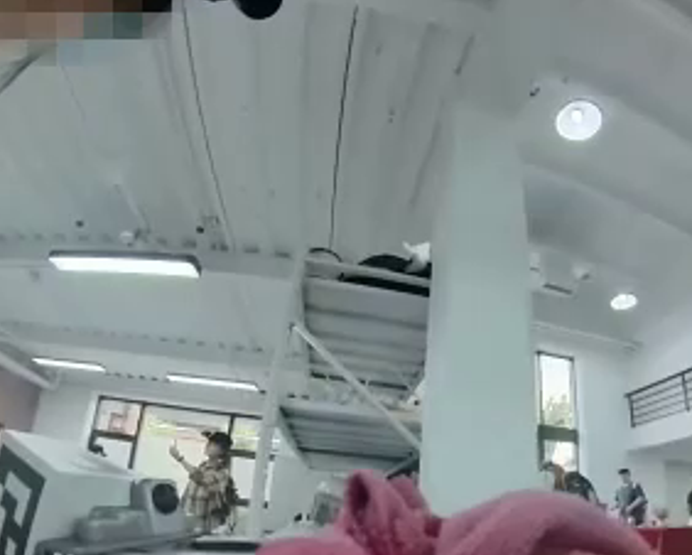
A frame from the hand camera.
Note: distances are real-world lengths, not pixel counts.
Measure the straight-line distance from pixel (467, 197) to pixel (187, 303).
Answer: 10.4 feet
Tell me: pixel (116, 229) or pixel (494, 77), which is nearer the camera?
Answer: pixel (494, 77)
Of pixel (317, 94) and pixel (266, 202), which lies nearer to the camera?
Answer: pixel (317, 94)
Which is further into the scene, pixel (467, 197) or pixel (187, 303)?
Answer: pixel (187, 303)
